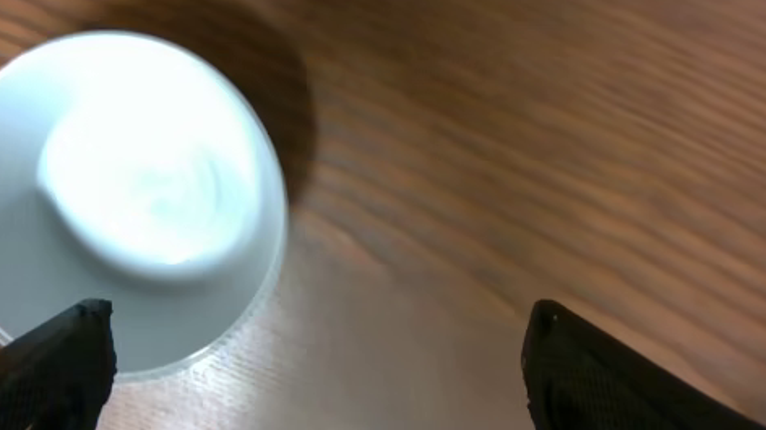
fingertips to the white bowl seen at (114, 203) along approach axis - 11.7cm
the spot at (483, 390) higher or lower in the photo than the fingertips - Lower
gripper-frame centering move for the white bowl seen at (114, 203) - Left 8.1cm, then down 4.8cm
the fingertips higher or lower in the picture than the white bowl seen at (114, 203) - Lower
